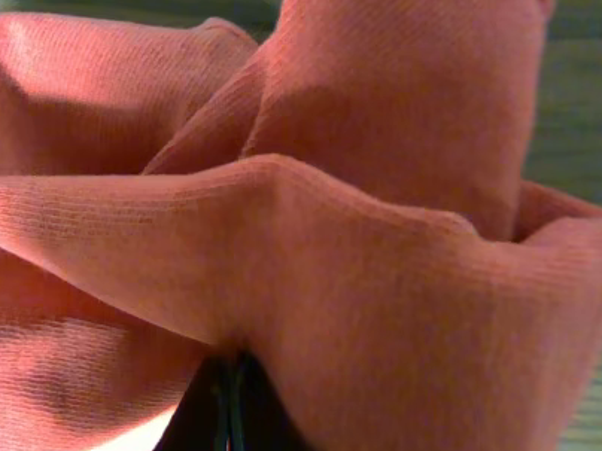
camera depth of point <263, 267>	84 mm
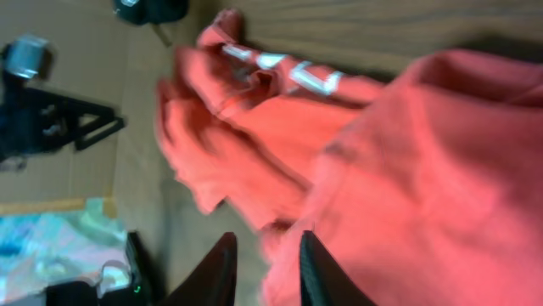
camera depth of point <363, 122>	159 mm
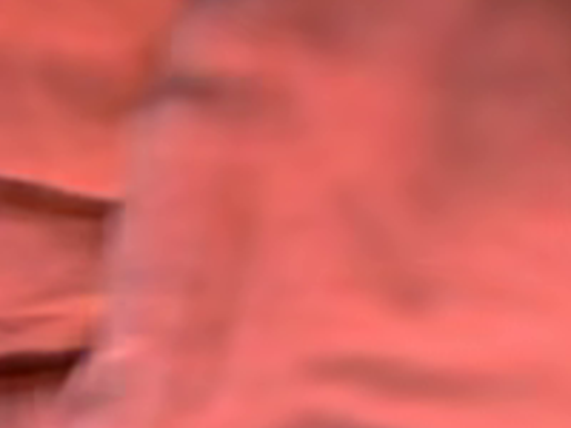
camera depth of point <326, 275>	176 mm
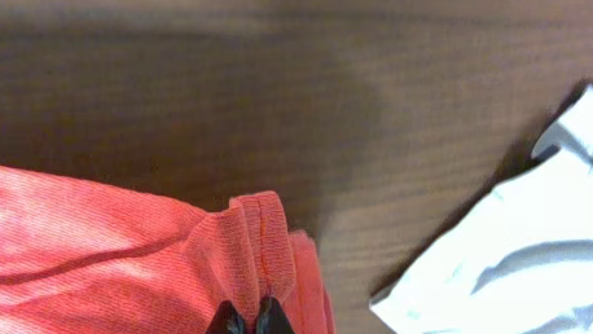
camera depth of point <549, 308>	217 mm
